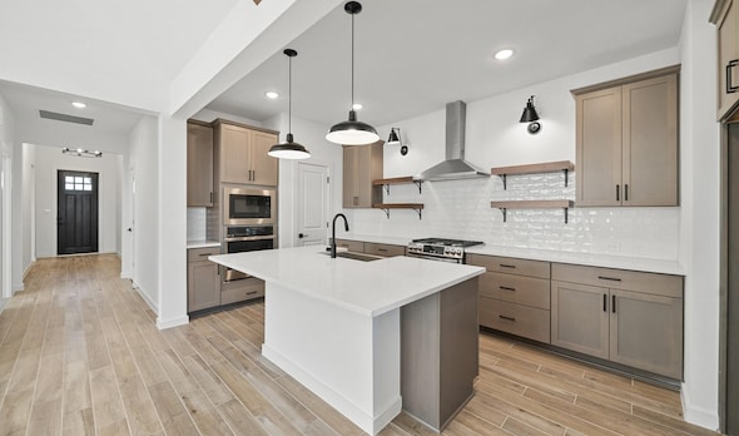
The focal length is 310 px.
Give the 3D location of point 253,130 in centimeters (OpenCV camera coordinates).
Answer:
(-161, -121, 426)

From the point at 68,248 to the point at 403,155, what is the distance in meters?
9.47

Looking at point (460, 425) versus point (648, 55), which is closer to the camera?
point (460, 425)

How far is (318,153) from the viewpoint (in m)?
5.03

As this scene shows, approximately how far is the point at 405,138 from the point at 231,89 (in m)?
2.53

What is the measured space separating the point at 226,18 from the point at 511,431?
11.3ft

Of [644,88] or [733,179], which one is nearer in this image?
[733,179]

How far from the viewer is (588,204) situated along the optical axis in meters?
2.89

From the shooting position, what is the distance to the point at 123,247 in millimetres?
6075

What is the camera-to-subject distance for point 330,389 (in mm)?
2099

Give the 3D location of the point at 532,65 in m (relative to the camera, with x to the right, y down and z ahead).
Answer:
(1.59, -1.49, 3.06)

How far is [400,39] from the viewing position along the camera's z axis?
2.56 m

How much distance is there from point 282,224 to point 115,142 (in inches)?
158

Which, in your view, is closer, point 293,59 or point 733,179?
point 733,179

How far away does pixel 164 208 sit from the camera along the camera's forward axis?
3455 mm

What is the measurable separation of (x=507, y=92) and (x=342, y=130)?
105 inches

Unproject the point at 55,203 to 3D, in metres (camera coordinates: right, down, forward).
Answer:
(-8.27, -0.38, 8.00)

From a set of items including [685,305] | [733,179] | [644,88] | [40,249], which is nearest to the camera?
[733,179]

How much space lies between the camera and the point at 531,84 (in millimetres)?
3521

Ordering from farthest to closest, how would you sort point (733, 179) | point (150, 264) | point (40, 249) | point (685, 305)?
point (40, 249) → point (150, 264) → point (685, 305) → point (733, 179)

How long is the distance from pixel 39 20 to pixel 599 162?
503 centimetres

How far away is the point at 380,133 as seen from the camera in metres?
5.26

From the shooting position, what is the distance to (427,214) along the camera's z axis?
454cm
